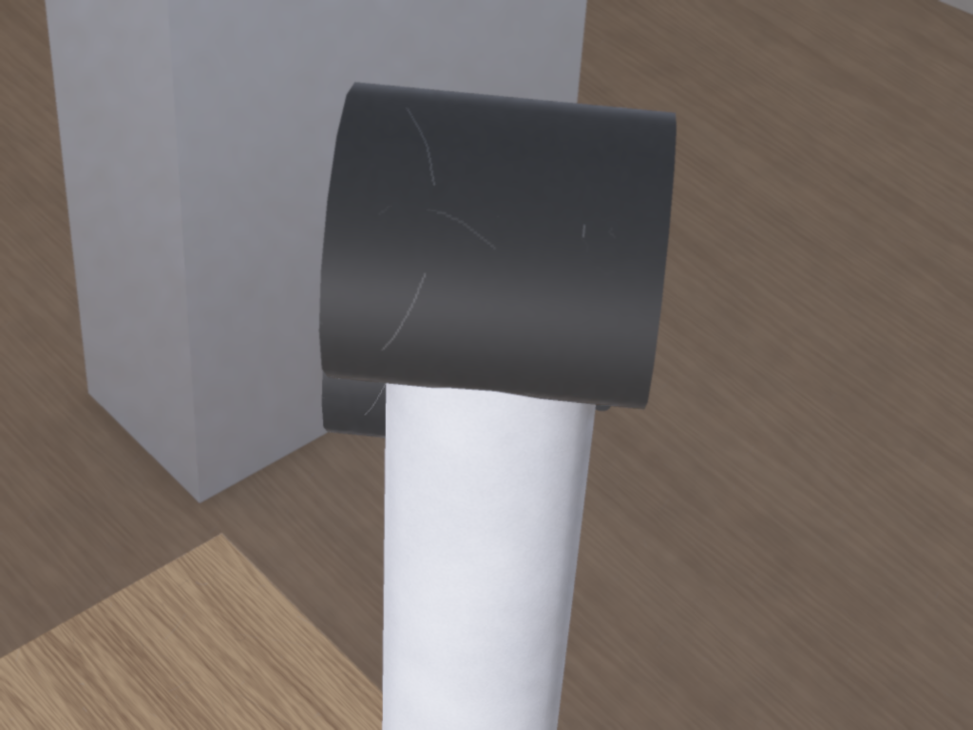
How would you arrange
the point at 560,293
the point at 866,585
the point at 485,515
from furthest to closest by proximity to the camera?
the point at 866,585, the point at 485,515, the point at 560,293

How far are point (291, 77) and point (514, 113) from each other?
1.815m

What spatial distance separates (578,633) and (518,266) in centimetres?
202.6

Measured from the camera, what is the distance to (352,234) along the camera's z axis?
438 millimetres

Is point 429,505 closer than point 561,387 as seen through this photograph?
No

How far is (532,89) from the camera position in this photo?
8.306 ft

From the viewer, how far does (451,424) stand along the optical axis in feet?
1.566

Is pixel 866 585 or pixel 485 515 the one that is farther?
pixel 866 585

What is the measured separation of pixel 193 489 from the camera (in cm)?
254.3

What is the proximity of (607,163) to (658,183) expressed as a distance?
0.037 feet

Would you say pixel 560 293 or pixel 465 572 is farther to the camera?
pixel 465 572

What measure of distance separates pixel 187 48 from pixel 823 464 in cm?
99.3

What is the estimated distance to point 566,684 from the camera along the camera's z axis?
2379 millimetres

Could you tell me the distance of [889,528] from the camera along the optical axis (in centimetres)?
257.6

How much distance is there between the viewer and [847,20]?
11.032 feet

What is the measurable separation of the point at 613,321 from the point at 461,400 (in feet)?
0.157

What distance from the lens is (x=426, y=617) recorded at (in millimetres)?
536

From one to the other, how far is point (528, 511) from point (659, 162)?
0.100m

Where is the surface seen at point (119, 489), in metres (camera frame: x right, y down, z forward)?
(-0.440, 0.150, 2.560)

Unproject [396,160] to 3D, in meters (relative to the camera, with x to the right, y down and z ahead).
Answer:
(-0.019, -0.042, 0.440)

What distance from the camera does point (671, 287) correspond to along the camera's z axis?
9.440ft

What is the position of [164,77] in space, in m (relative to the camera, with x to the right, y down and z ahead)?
(-0.321, -0.287, 2.134)

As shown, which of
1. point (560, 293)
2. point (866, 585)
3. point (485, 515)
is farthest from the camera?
point (866, 585)
